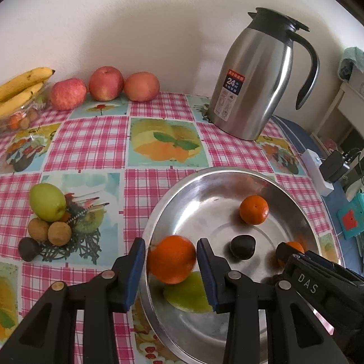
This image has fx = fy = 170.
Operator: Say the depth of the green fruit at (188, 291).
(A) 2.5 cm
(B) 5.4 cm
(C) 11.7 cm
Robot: (C) 11.7 cm
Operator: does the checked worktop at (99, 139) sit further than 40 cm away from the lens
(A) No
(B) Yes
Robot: (A) No
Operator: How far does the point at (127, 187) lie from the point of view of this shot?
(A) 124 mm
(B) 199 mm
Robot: (B) 199 mm
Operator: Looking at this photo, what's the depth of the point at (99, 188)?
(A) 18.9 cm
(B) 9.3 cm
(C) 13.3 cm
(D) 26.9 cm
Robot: (A) 18.9 cm
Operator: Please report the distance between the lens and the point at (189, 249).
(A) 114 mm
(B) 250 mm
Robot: (A) 114 mm
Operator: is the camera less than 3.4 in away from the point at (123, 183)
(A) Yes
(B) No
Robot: (B) No
